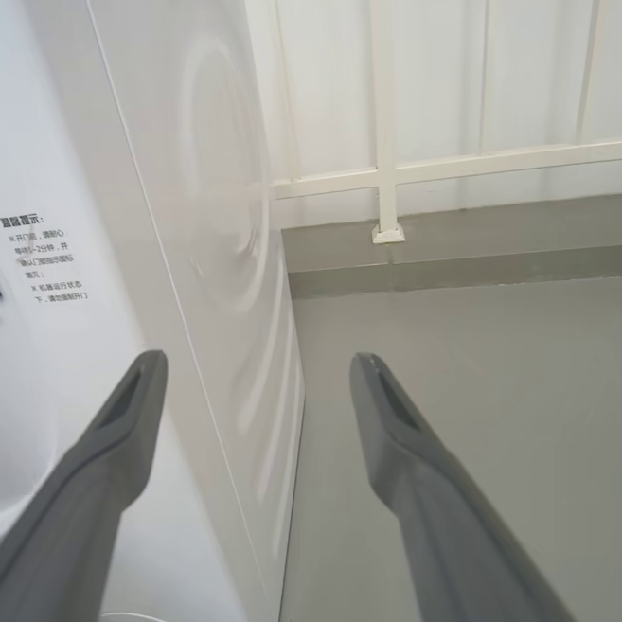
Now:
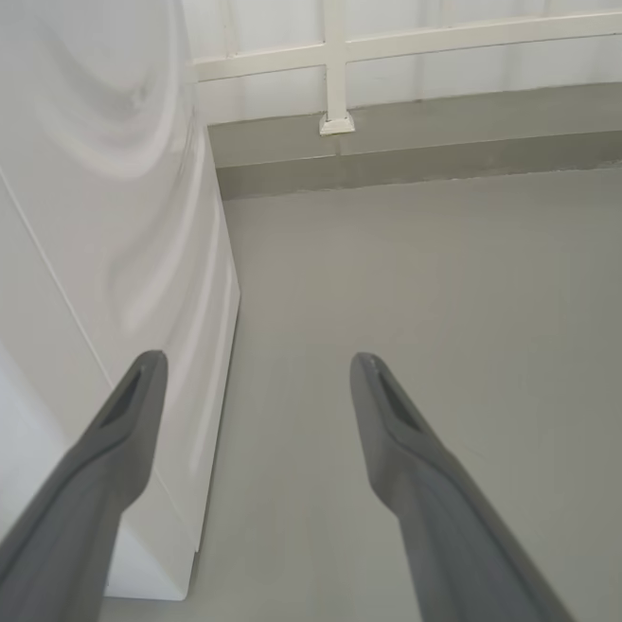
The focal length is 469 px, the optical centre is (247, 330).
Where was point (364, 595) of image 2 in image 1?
out of view
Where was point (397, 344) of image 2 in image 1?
[454, 440]
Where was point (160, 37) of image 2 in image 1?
[259, 198]
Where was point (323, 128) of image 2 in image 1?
[376, 238]
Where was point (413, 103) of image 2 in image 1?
[458, 214]
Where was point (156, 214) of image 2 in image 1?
[256, 334]
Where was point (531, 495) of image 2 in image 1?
[588, 590]
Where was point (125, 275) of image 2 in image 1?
[239, 387]
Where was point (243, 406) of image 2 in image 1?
[313, 493]
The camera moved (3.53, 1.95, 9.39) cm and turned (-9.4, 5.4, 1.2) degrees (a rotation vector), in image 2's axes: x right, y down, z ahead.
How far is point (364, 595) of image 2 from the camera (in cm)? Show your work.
Same point in image 1: out of view, so can't triangulate
Estimated depth ≈ 39.3 cm
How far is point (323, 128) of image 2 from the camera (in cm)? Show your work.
Same point in image 1: (376, 238)
Lens distortion: small
With the camera's turn undone = (376, 238) rotated by (9.4, -5.4, -1.2) degrees = (332, 155)
Shift in y = 155 - 128 = 27 px
Pixels from centre = 155 - 330 = -175 px
Depth = (focal length · move down - pixels from centre · move ahead) / shift = (469 · 1.95 - (-175) · 9.39) / 27 = (914.55 - (-1643.25)) / 27 = 2557.8 / 27 = 94.7 cm
